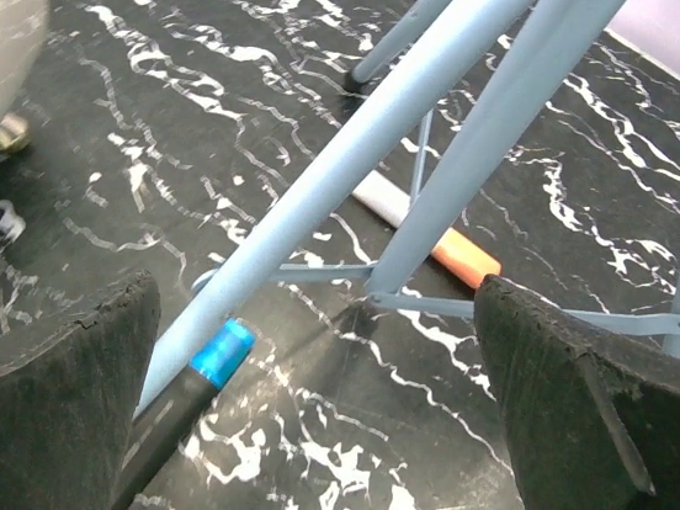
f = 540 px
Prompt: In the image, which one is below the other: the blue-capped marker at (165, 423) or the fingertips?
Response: the blue-capped marker at (165, 423)

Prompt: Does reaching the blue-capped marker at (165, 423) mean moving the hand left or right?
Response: left

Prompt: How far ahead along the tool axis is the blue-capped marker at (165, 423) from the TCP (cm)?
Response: 1.0 cm

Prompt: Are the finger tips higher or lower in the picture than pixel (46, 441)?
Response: higher

